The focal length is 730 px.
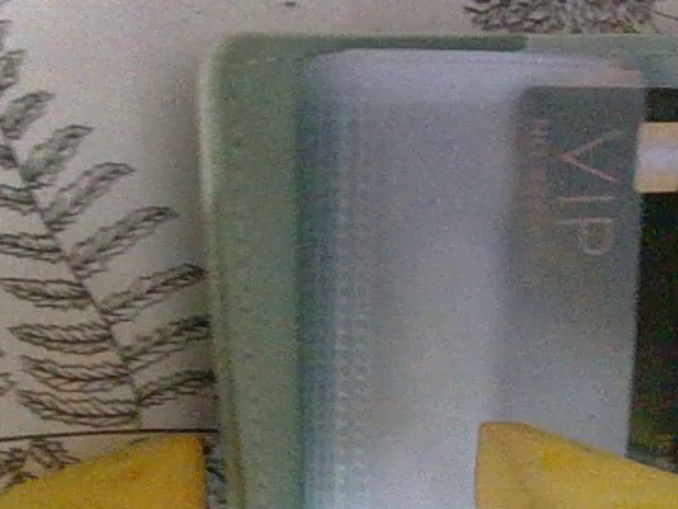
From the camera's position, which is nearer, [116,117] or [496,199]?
[116,117]

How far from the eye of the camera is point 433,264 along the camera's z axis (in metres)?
0.102

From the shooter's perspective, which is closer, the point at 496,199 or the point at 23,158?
the point at 23,158

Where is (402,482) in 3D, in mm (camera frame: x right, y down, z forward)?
(9, 33, 107)

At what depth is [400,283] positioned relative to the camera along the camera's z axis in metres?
0.099

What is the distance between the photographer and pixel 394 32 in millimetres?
105

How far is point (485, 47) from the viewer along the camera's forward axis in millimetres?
103

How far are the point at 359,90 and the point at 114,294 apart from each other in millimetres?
40

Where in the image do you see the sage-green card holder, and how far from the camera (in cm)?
[251, 311], 9.1 cm

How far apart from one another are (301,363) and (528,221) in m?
0.041

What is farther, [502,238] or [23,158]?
[502,238]

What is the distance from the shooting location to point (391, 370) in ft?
0.334

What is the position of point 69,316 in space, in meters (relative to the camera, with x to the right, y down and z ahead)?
(-0.032, 0.007, 0.087)

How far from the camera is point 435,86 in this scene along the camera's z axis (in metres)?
0.097

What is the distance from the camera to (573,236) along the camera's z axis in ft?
0.376

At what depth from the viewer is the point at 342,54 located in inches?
3.53

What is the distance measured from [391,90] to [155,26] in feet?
0.101

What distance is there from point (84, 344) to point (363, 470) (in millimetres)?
42
